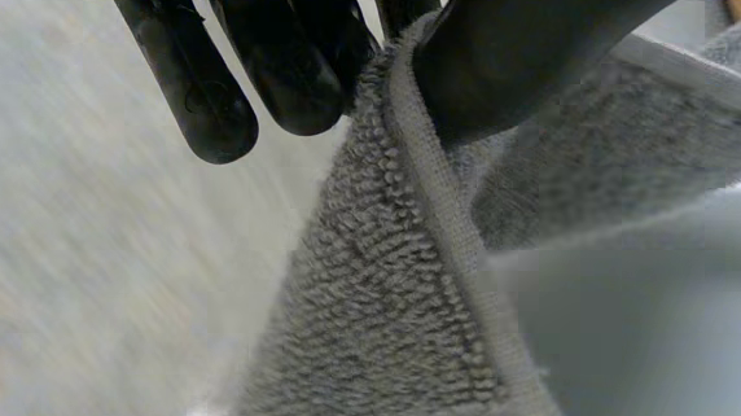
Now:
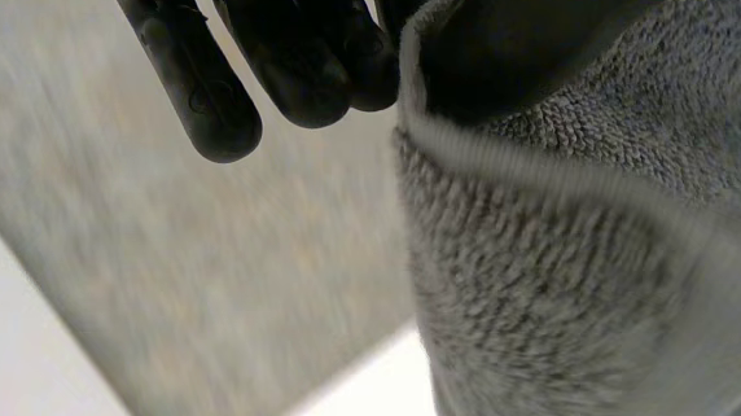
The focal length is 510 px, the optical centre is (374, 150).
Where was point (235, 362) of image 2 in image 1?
out of view
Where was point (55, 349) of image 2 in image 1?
out of view
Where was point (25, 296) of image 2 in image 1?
out of view
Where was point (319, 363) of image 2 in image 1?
out of view
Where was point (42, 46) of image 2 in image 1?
out of view
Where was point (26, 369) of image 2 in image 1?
out of view
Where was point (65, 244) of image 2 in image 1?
out of view
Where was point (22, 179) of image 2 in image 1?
out of view
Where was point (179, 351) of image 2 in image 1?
out of view
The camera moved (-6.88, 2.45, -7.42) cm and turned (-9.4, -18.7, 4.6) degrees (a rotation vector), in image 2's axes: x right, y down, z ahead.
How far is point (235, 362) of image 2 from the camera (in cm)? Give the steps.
In image 1: out of view, so can't triangulate
Estimated depth: about 61.1 cm
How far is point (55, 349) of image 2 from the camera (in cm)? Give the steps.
In image 1: out of view, so can't triangulate
Estimated depth: about 52.0 cm
